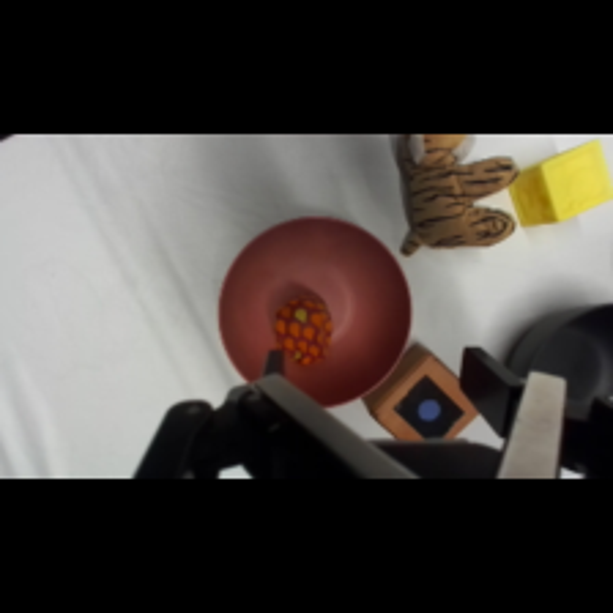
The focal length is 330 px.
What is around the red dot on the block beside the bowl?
The dot is blue, on a black square.
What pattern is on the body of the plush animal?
Dark stripes
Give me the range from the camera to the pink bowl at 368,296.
Approximately 13.6 inches.
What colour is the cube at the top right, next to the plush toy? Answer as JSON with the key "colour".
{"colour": "yellow"}
